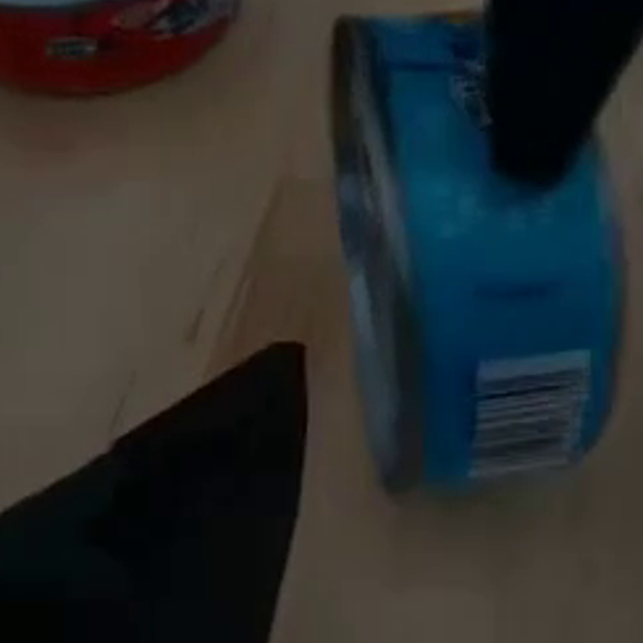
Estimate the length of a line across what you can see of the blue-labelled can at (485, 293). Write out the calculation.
Physical size ≈ 7.0 cm
Edge pixels: (458, 14), (504, 476)
Size in pixels = √((504 − 458)² + (476 − 14)²) = 464 px
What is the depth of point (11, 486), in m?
0.171
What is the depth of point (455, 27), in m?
0.124
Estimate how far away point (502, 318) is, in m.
0.112
